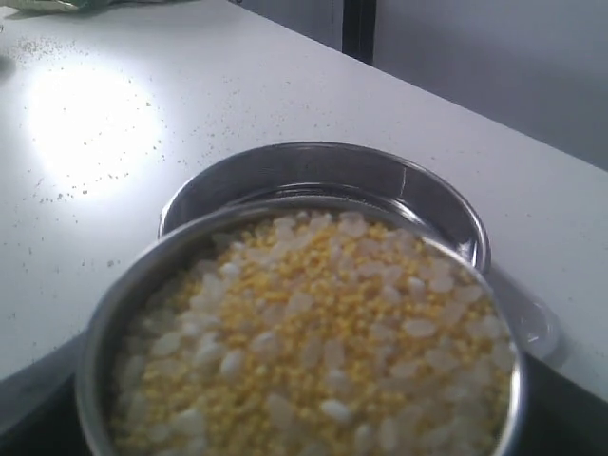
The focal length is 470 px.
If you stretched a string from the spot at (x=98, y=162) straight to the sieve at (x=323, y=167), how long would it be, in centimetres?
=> Approximately 24.5 centimetres.
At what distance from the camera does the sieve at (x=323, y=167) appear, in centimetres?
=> Roughly 42.1 centimetres from the viewpoint.
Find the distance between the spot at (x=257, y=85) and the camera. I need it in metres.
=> Estimated at 0.653 metres.
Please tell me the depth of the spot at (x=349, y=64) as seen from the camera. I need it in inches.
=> Around 27.9 inches.
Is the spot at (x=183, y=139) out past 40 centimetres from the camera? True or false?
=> true
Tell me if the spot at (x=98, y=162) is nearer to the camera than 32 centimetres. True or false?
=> false
